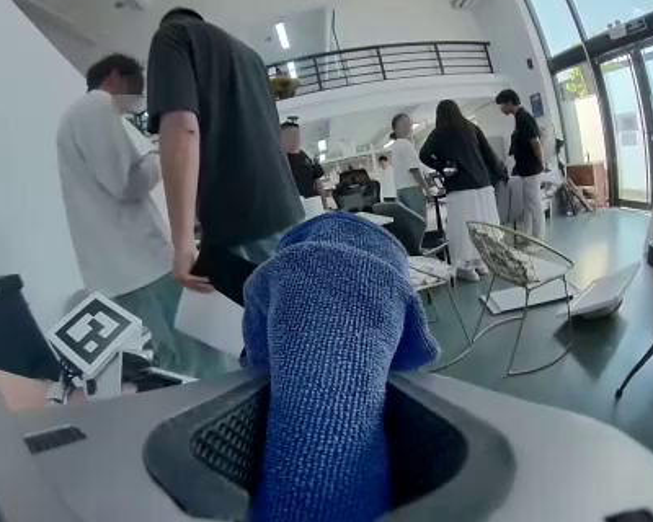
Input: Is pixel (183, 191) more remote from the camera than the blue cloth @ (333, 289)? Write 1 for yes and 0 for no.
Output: 1
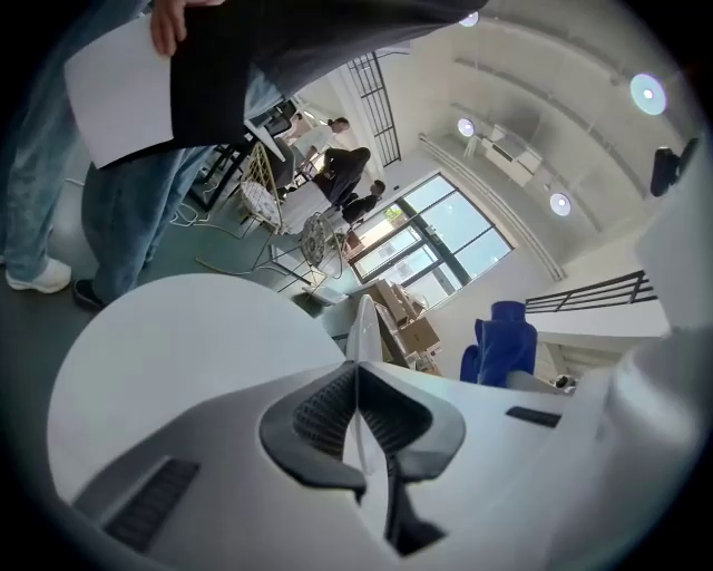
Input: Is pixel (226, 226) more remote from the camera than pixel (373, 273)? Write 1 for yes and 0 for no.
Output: 0
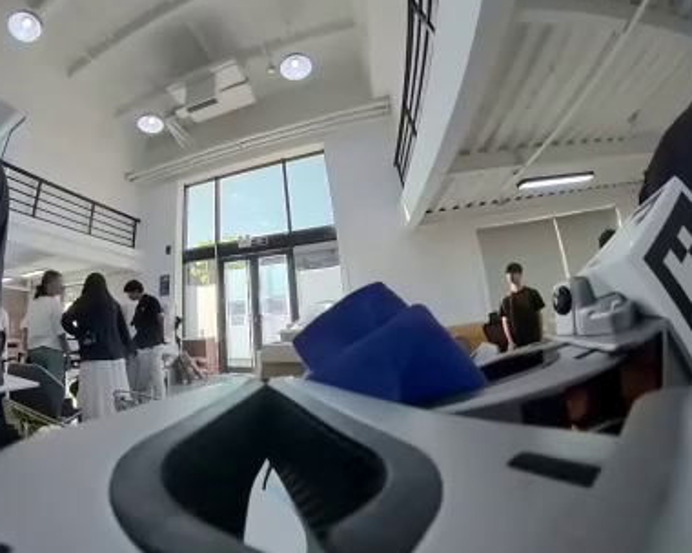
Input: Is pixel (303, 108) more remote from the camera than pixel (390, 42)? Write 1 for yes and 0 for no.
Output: 1
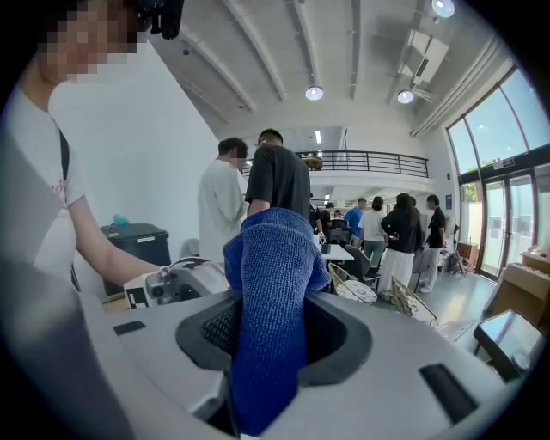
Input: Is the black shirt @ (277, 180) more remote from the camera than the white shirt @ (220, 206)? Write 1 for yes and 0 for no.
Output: 0
